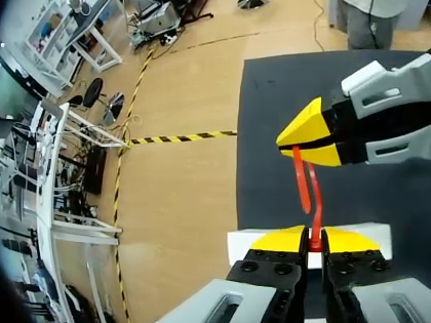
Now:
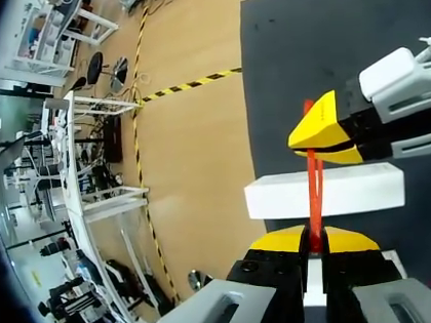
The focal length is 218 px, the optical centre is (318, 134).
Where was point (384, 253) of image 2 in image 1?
hidden
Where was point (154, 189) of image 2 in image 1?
[128, 231]
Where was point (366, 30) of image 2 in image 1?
hidden
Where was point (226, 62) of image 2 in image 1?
[218, 122]
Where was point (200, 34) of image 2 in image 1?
[197, 90]
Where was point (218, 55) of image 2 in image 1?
[211, 114]
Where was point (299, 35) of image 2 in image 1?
[294, 98]
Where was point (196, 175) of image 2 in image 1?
[173, 229]
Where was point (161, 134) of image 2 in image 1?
[144, 180]
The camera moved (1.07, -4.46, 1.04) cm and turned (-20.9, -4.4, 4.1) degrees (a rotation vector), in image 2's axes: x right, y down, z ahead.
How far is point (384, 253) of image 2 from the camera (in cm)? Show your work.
Same point in image 1: hidden, so can't triangulate
Depth ≈ 44.4 cm
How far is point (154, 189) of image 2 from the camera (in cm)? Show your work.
Same point in image 1: (128, 231)
Lens distortion: too large to triangulate
Depth ≈ 138.2 cm
